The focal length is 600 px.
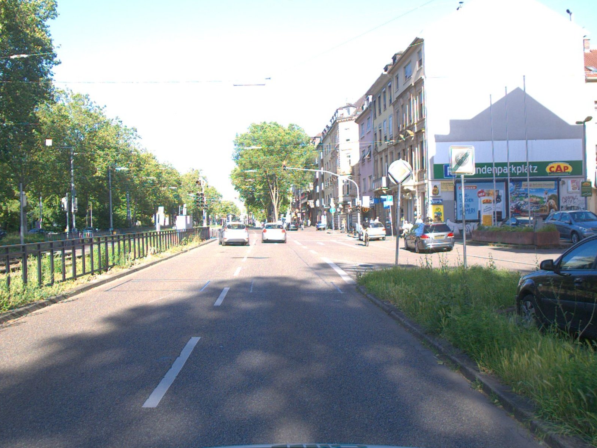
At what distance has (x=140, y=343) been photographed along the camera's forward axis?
743 centimetres

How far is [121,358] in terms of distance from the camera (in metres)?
6.59

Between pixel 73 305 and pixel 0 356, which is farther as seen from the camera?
pixel 73 305

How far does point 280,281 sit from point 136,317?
623cm

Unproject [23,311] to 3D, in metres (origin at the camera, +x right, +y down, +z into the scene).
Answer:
(-4.36, 1.32, 9.49)

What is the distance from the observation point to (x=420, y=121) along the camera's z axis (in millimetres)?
45469

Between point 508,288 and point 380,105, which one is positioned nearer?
point 508,288

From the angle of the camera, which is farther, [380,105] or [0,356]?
[380,105]

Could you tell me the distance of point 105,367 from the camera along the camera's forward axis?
20.5 ft

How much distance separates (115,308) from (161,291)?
2.68m

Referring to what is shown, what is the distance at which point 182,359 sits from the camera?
6583 millimetres

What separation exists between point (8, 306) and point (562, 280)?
8.20 m

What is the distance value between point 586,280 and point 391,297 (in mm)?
4046

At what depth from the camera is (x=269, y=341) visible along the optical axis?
7.55 m

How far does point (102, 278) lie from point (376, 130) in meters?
50.3

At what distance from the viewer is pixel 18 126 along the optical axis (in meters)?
44.9

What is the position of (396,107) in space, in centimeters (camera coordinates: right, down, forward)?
(862, -975, 5301)

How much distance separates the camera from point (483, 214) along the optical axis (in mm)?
35971

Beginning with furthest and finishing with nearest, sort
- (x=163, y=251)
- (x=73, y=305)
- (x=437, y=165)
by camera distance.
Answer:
(x=437, y=165)
(x=163, y=251)
(x=73, y=305)

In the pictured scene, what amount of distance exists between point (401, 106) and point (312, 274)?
1425 inches

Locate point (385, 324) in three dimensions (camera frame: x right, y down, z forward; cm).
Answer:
(128, 143, 895)

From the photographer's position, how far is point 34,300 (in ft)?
34.0

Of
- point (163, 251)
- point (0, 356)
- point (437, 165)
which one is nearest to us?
point (0, 356)
